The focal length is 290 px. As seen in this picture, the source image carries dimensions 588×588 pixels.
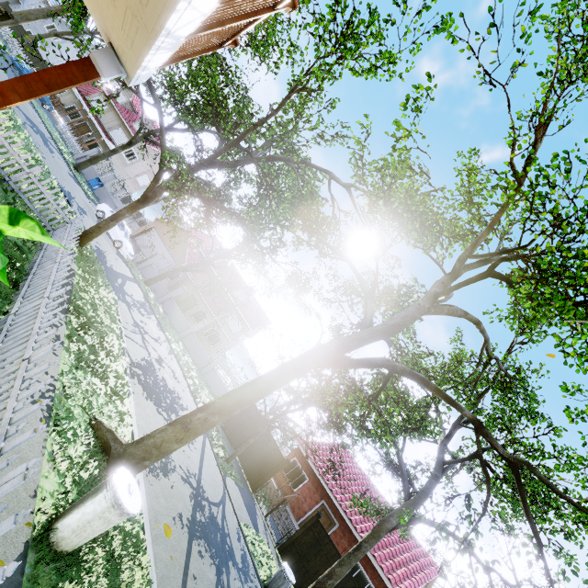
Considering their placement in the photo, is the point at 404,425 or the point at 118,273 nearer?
the point at 404,425

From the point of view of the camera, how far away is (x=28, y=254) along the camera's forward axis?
7836 mm

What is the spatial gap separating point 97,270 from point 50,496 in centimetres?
1136

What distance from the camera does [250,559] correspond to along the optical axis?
35.3 ft

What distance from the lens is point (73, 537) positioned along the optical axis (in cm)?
382

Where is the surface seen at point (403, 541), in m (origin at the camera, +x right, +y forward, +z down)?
(7.35, 19.69, 16.58)

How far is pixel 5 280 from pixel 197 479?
33.8 ft

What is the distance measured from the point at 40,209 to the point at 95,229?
3.42 m

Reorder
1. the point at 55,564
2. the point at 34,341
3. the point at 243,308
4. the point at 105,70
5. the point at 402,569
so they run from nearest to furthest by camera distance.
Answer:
the point at 105,70
the point at 55,564
the point at 34,341
the point at 402,569
the point at 243,308

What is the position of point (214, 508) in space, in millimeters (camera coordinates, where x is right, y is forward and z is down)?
(-2764, 10227, 7462)

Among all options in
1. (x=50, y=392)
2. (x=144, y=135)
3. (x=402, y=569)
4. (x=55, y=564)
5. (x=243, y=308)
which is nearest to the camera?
(x=55, y=564)

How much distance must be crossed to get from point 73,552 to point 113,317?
29.9 ft

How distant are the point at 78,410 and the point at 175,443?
1.99m

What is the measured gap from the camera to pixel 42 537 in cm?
369

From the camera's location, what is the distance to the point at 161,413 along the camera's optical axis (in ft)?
35.1

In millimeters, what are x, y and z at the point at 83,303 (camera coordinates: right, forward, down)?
(-6813, 9500, 312)

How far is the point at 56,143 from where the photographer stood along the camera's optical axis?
78.4 ft

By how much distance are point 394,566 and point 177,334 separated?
21.1m

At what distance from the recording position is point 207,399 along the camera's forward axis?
2053 centimetres

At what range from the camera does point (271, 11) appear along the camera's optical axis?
2.27 meters

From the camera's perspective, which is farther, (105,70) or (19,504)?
(19,504)

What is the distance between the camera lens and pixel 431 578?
18.1m

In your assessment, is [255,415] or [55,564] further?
[255,415]
